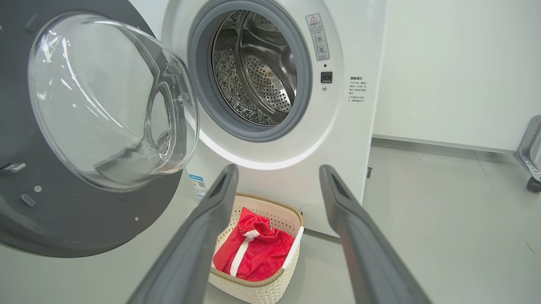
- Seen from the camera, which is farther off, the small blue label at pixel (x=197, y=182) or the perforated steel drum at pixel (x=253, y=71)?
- The perforated steel drum sits farther back.
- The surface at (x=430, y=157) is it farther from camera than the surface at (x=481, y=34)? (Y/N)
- Y
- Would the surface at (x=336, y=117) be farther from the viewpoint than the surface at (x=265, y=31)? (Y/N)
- N
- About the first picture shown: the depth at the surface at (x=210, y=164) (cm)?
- Approximately 66.0cm.
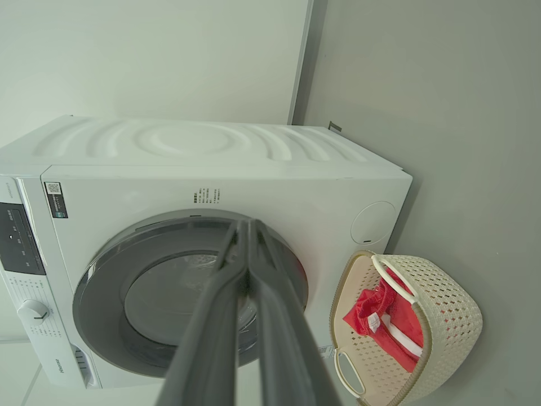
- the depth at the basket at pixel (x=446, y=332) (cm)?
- Roughly 40.7cm from the viewpoint.
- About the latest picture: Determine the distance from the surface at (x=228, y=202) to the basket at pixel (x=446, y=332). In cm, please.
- It comes to 38.9cm.
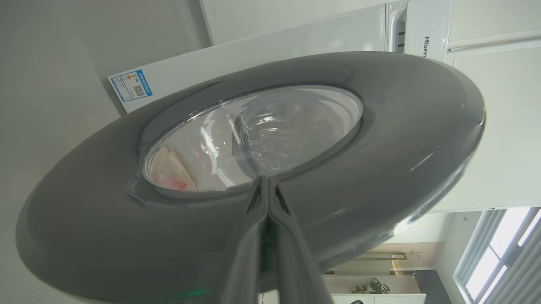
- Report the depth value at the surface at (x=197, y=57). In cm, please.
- Maybe 44.5cm.
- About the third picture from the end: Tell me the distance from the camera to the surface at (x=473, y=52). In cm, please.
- The depth is 68.2cm.
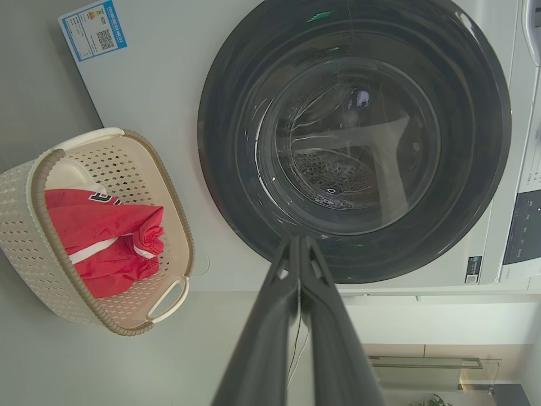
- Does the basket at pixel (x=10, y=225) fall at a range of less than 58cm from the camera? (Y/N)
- Y
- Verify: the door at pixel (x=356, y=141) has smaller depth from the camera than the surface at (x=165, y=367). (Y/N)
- Y
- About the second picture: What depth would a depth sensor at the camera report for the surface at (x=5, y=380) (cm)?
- That's 94.1cm.
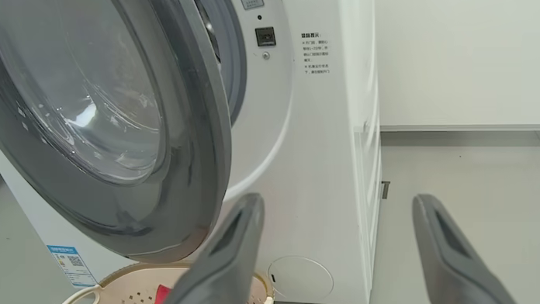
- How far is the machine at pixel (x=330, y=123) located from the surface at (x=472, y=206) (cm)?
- That's roughly 56.3cm.
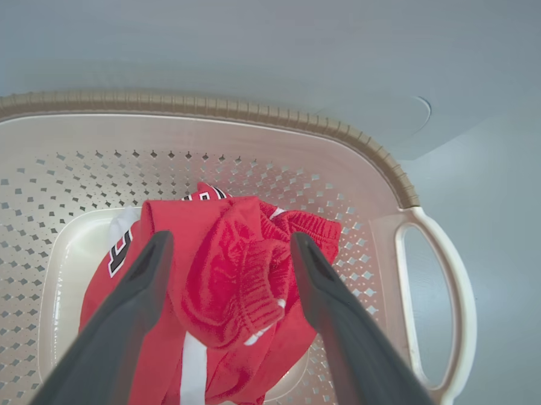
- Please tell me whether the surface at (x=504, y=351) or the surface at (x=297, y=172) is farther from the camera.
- The surface at (x=504, y=351), I'd say.
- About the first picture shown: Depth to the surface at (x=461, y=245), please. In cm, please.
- 56.0cm.
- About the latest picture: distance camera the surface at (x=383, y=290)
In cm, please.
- I'd say 16.4cm.
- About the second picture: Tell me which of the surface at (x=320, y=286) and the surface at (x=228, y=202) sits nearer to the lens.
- Going with the surface at (x=228, y=202).
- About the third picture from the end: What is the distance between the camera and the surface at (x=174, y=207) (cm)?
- Roughly 52.7cm from the viewpoint.
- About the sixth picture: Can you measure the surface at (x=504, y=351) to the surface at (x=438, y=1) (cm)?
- They're about 37.5cm apart.
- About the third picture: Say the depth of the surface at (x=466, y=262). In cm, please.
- It's roughly 272.6cm from the lens.
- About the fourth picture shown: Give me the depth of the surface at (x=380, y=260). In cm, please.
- It's 45.7cm away.
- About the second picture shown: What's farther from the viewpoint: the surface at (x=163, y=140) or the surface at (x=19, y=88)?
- Probably the surface at (x=19, y=88).
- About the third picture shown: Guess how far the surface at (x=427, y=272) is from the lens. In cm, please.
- Around 350.0cm.
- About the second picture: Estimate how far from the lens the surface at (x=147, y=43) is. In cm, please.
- The depth is 84.6cm.
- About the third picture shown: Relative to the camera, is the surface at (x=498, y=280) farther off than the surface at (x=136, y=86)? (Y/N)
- Y
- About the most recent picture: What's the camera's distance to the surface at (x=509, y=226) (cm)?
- The depth is 40.7cm.
